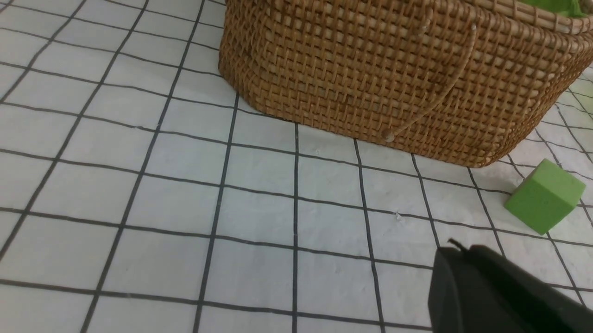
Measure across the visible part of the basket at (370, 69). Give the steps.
Physical size ≈ 24.5 cm
Edges: (229, 83), (570, 83)
Size in the image = 570 − 229 = 341 px
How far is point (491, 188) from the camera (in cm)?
32.0
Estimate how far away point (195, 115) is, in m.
0.290
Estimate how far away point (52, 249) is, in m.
0.199
